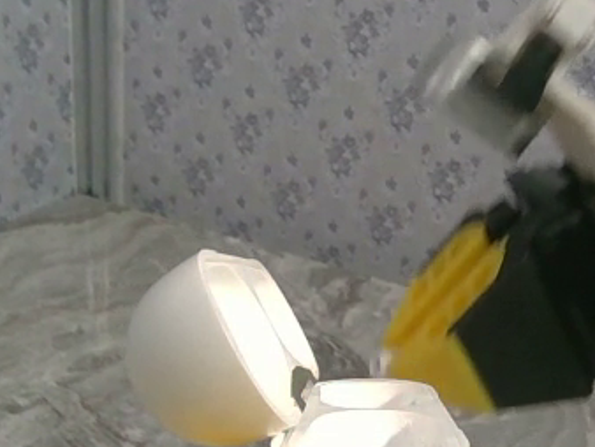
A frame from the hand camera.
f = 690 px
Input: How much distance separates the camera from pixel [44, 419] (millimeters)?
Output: 461
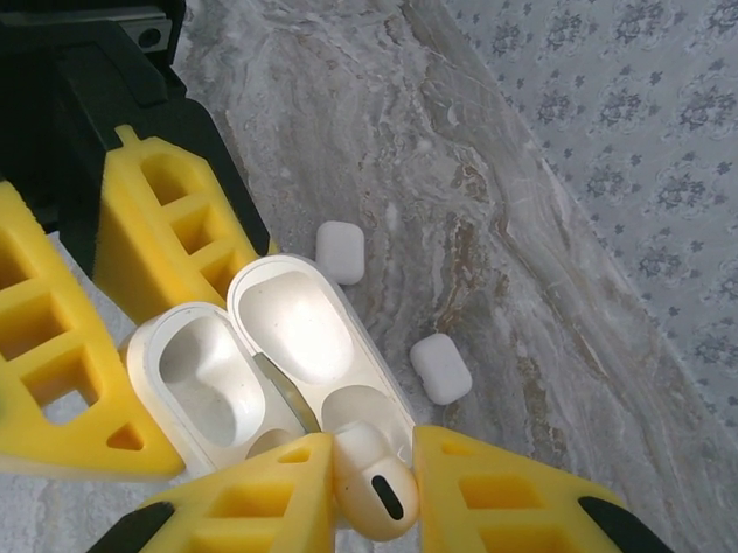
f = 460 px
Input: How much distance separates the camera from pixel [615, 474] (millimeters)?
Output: 440
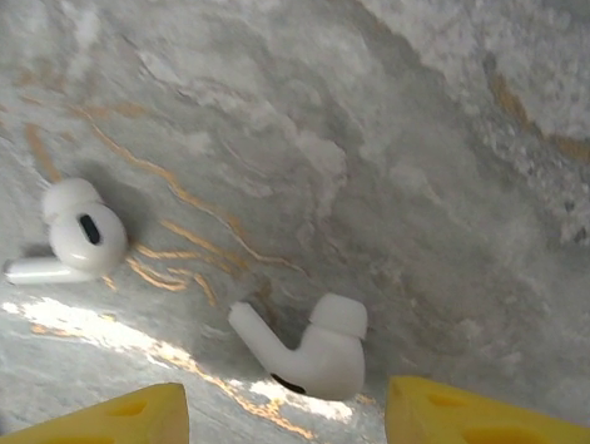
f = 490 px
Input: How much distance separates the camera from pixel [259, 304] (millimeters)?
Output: 115
